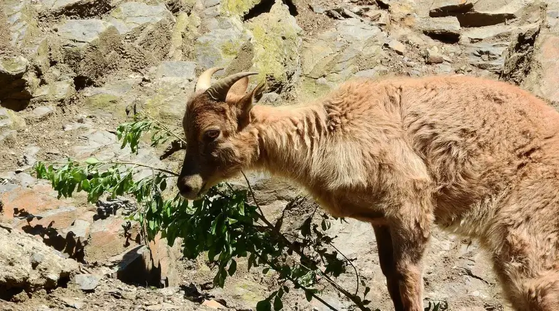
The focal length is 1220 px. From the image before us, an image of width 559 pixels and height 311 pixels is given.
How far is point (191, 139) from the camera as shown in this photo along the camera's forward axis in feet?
37.3

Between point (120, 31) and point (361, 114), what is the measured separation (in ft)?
20.6

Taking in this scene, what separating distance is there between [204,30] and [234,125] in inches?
251

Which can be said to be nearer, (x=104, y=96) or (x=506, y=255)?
(x=506, y=255)

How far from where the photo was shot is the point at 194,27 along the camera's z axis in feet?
57.7

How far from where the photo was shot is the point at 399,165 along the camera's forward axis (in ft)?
35.0

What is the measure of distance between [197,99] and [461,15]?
1009cm

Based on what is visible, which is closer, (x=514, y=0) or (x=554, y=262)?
(x=554, y=262)

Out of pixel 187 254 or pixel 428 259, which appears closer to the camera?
pixel 187 254

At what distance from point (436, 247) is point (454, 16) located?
6786 mm

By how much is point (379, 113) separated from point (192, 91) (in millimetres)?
4992

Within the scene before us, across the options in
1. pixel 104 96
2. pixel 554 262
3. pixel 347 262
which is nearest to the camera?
pixel 554 262

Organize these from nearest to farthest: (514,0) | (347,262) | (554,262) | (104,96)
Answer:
(554,262), (347,262), (104,96), (514,0)

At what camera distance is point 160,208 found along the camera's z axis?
10961 millimetres

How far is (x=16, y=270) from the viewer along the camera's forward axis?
1012 centimetres

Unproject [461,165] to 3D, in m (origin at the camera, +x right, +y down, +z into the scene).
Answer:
(1.63, 0.09, 10.94)

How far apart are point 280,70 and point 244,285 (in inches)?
174

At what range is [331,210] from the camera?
11.3 m

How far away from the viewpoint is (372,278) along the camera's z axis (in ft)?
45.9

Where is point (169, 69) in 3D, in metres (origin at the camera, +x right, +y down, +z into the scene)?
(-1.49, -1.17, 16.61)

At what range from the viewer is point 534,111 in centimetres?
1112

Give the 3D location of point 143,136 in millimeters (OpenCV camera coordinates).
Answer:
(-1674, -234, 15047)

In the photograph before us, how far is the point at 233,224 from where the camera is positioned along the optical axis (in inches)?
418
